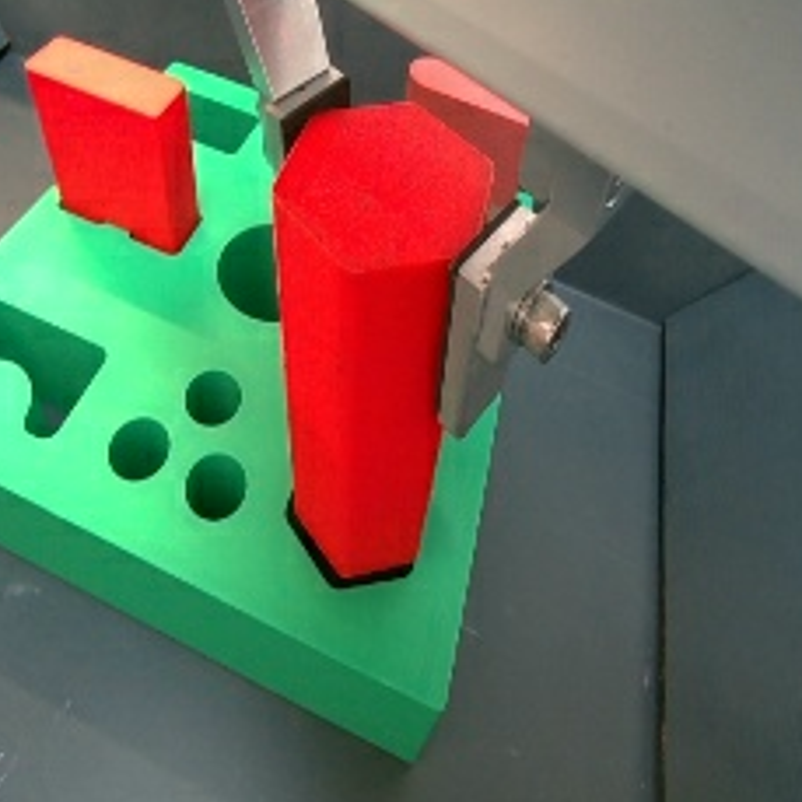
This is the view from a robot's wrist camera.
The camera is 22.1 cm above the table.
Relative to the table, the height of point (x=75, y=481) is 4.9 cm.
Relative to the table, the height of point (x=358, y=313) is 14.0 cm.
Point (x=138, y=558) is 4.8 cm above the table.
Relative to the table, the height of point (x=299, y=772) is 0.0 cm.
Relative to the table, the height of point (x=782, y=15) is 20.3 cm.
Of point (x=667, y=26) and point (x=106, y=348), point (x=106, y=348) is lower.
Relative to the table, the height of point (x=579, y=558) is 0.0 cm.
